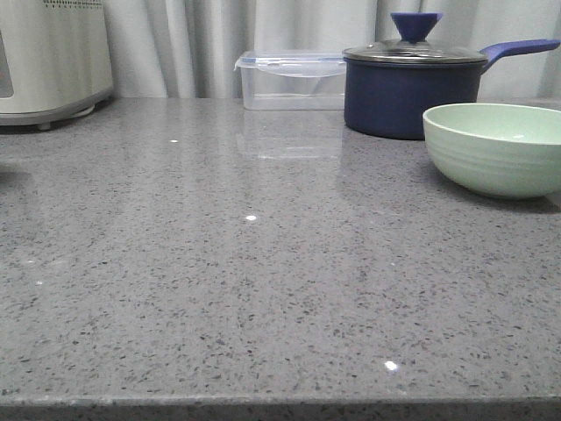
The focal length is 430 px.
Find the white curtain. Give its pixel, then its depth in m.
(161, 48), 0.788 m
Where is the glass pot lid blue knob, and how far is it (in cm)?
(416, 26), 50.2 cm
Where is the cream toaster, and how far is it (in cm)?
(56, 64), 51.9 cm
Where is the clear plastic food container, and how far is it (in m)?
(256, 66), 0.619 m
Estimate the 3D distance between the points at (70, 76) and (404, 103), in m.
0.413
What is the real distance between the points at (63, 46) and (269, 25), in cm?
32.9
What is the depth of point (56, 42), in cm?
51.9
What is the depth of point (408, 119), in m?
0.486
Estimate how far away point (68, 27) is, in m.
0.541
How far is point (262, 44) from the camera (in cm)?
73.3
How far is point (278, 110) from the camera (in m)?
0.646
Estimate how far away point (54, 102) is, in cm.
52.2
